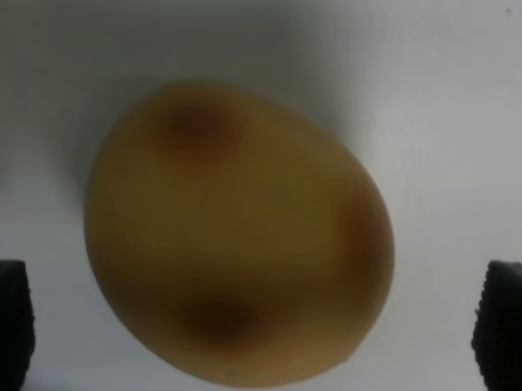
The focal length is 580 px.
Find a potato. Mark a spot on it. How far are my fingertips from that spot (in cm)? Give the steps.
Where the fingertips would meet: at (262, 312), depth ≈ 12.0 cm
Potato: at (238, 236), depth ≈ 11.9 cm
Ahead = object depth - fingertip depth = 11.9 - 12.0 = -0.1 cm
Right of the fingertips ≈ -0.5 cm
Down from the fingertips ≈ -1.5 cm
Distance = sqrt(ahead^2 + right^2 + down^2) = sqrt((-0.1)^2 + (-0.5)^2 + (-1.5)^2) = 1.6 cm
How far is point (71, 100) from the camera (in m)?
0.16
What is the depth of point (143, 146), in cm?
12.4
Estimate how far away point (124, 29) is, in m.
0.15
